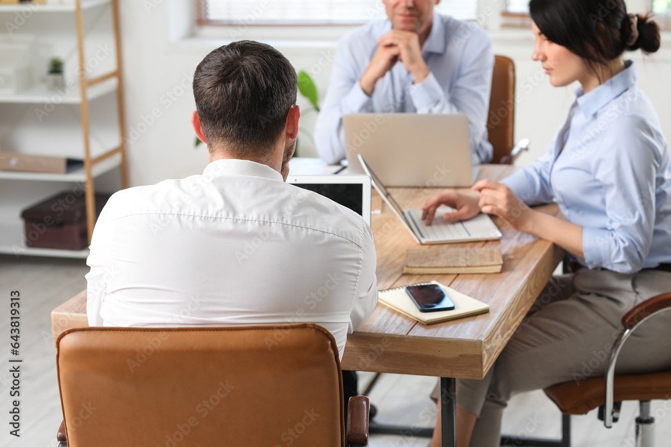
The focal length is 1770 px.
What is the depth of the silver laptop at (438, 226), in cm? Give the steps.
Edges: (362, 169), (502, 235)
Physical span across the view ≈ 33.1 cm
Apparent span = √((502 − 362)² + (235 − 169)²) = 155 px
Depth = focal length × physical span / apparent span = 1770 × 33.1 / 155 = 378.0 cm
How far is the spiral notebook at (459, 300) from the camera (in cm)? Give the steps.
Edges: (378, 292), (488, 310)
Physical span across the view ≈ 20.6 cm
Apparent span = √((488 − 378)² + (310 − 292)²) = 111 px
Depth = focal length × physical span / apparent span = 1770 × 20.6 / 111 = 328.5 cm
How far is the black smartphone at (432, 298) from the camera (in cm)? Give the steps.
Edges: (405, 287), (454, 308)
Physical span across the view ≈ 9.8 cm
Apparent span = √((454 − 405)² + (308 − 287)²) = 53 px
Depth = focal length × physical span / apparent span = 1770 × 9.8 / 53 = 327.3 cm
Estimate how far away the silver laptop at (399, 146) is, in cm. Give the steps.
Edges: (346, 152), (471, 152)
Physical span across the view ≈ 29.5 cm
Apparent span = 471 − 346 = 125 px
Depth = focal length × physical span / apparent span = 1770 × 29.5 / 125 = 417.7 cm
